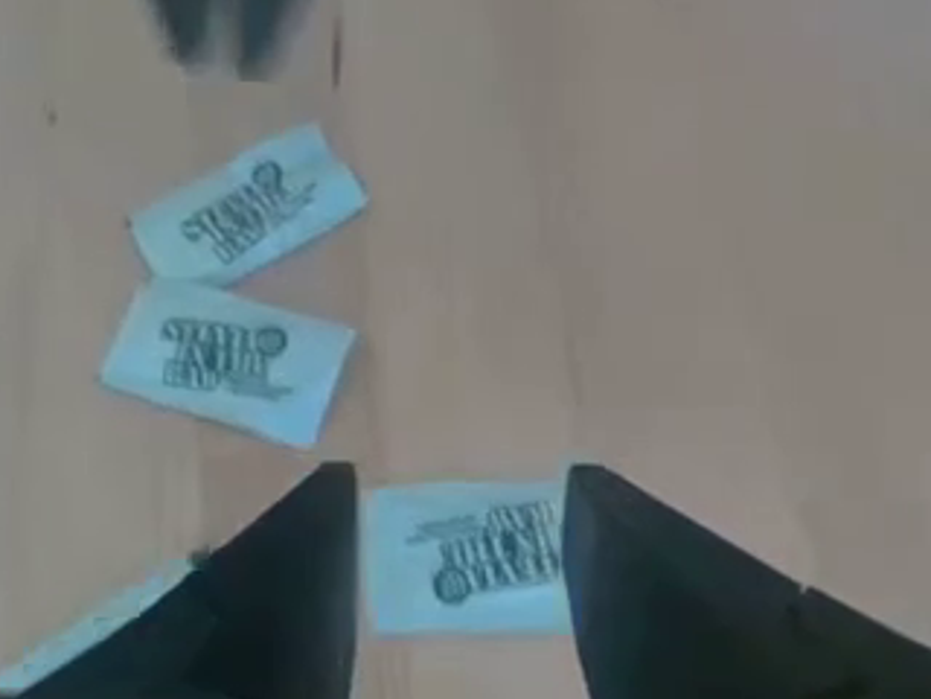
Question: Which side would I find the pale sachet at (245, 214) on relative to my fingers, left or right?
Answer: Left, as far as I can tell.

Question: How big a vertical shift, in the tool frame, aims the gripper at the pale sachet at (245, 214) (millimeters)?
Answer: Roughly 3 mm up.

